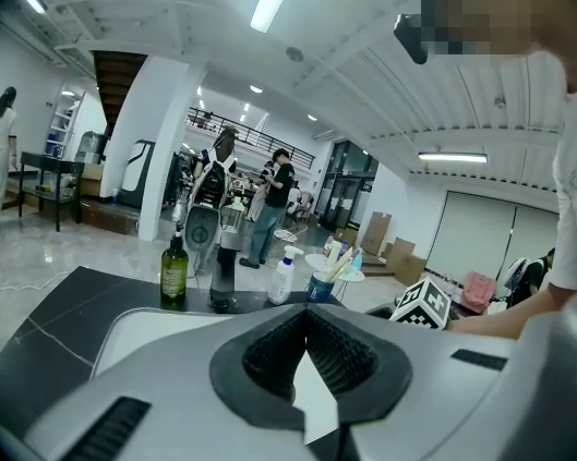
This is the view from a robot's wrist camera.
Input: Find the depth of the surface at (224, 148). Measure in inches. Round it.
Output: approx. 61 inches
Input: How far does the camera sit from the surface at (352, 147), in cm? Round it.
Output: approx. 473 centimeters
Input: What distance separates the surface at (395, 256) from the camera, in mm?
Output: approx. 3774 millimeters
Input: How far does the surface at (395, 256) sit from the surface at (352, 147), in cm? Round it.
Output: approx. 361 centimeters
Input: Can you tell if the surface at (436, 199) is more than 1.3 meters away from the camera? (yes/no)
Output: yes
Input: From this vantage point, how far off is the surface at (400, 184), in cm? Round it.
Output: approx. 396 centimeters
